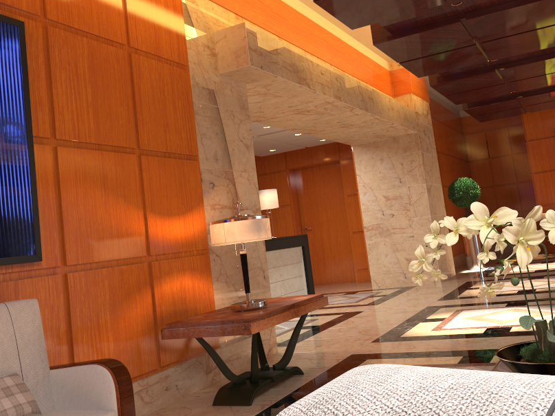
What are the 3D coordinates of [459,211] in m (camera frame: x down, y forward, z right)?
(0.08, 15.02, 4.50)

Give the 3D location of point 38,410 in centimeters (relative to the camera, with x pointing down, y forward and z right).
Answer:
(93, 292, -111)

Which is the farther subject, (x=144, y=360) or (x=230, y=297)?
(x=230, y=297)

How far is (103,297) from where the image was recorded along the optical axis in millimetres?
4074

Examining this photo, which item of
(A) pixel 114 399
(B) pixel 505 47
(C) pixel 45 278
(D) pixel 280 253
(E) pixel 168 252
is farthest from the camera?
(D) pixel 280 253

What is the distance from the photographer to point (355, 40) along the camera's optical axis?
9756mm

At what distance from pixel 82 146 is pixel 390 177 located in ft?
26.3

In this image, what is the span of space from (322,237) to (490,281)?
457 cm

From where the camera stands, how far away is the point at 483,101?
12178 mm

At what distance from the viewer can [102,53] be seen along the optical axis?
435 centimetres

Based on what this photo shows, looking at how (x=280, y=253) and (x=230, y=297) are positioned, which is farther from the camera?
(x=280, y=253)

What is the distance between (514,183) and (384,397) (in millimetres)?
17697

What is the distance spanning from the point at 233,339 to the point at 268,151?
741 centimetres

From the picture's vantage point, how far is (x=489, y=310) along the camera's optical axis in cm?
699

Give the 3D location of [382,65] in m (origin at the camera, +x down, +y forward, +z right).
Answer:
(-2.60, 10.94, 1.91)

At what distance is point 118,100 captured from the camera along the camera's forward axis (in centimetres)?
444

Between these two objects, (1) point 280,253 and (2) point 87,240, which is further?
(1) point 280,253

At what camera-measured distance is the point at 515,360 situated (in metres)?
1.91

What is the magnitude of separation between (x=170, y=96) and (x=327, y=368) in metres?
2.57

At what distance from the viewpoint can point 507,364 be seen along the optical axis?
1776mm

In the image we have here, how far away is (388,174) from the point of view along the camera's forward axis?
11363 mm

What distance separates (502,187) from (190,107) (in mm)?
13673

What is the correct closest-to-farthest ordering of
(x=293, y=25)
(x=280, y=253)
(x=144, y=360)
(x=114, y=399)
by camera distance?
(x=114, y=399) < (x=144, y=360) < (x=293, y=25) < (x=280, y=253)
